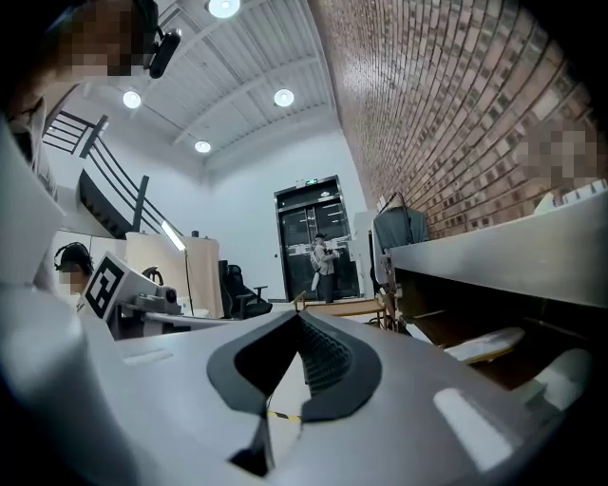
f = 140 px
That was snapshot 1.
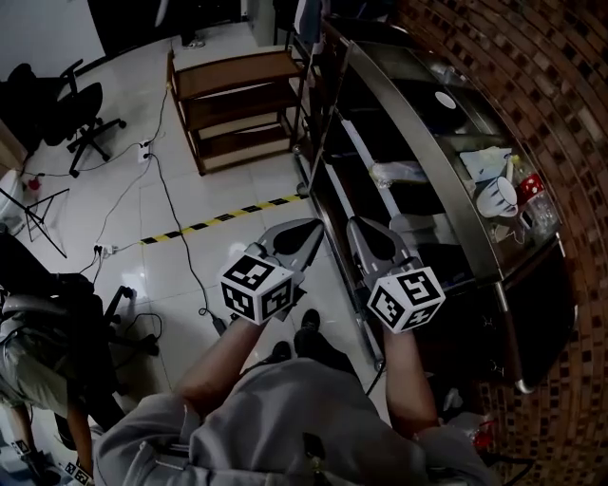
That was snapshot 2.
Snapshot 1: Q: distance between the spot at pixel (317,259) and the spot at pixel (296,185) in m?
2.28
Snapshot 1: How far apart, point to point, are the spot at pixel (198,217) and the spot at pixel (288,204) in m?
3.42
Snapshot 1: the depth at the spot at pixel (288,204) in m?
4.23
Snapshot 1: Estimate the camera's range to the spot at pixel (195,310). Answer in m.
2.06
